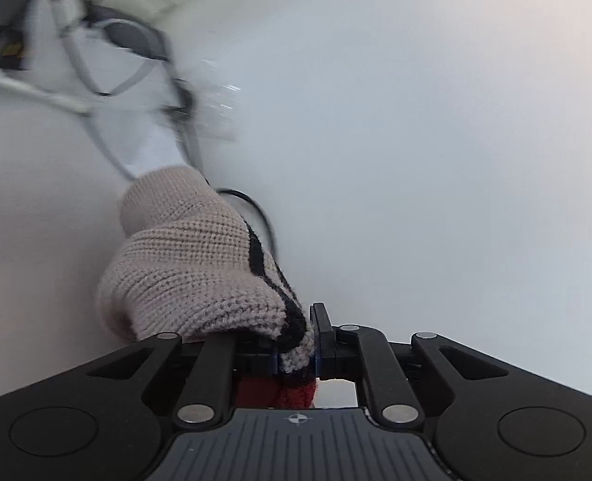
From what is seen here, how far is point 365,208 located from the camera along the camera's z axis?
44.6 cm

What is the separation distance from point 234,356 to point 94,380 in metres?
0.039

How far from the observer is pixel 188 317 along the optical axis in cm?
10.2

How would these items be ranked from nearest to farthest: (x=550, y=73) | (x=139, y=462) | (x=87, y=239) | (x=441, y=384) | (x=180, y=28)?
(x=139, y=462) → (x=441, y=384) → (x=87, y=239) → (x=550, y=73) → (x=180, y=28)

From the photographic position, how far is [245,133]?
1.496 ft

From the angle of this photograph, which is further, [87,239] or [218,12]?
[218,12]

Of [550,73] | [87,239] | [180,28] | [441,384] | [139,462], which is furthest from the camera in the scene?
[180,28]

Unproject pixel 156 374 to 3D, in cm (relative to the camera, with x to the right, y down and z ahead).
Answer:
(-3.3, 3.2, 7.3)

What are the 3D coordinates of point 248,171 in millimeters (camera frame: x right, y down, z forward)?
(-65, -93, 464)

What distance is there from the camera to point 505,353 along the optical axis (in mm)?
420

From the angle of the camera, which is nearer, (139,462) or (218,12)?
(139,462)

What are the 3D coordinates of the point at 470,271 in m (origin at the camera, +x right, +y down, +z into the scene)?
(0.235, 0.044, 0.432)

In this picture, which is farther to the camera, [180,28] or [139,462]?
[180,28]

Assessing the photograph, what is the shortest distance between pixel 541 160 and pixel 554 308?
0.688 ft

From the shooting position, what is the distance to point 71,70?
23.4cm

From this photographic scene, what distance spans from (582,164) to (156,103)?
1.881ft

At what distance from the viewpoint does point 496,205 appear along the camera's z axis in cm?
40.8

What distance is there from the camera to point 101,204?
0.785 feet

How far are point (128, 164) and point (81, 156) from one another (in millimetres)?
66

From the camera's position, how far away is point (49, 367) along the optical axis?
0.490ft

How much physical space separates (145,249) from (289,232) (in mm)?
349

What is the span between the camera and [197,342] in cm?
10.1

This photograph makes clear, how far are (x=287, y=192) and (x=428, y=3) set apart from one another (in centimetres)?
33.8
